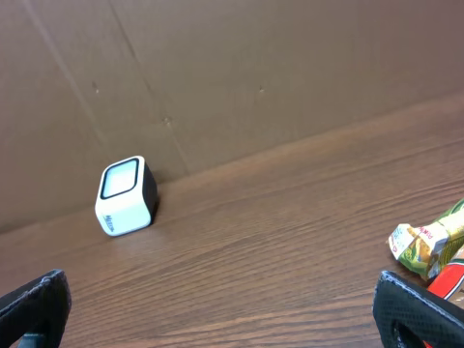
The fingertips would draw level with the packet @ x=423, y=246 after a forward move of 0.132 m.
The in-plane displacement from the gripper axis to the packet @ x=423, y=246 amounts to 0.162 m right and 0.086 m down.
